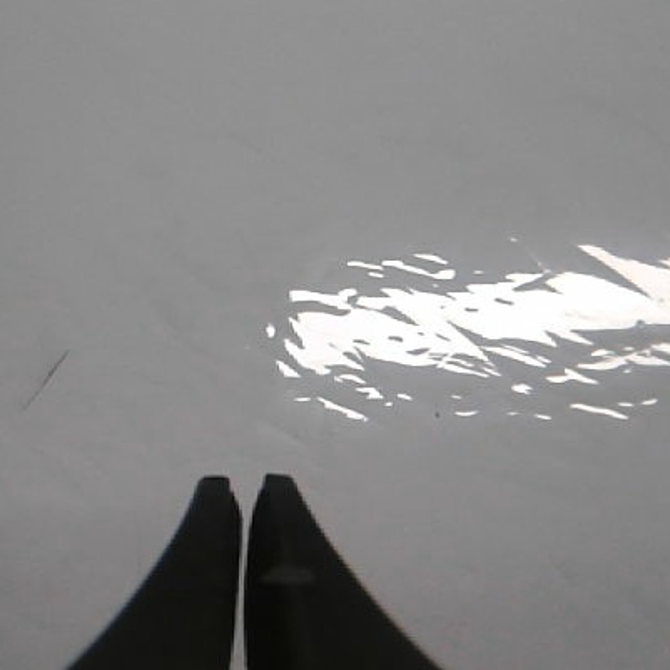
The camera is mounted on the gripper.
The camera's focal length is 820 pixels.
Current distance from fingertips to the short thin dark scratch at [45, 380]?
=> About 9.4 centimetres from the short thin dark scratch at [45, 380].
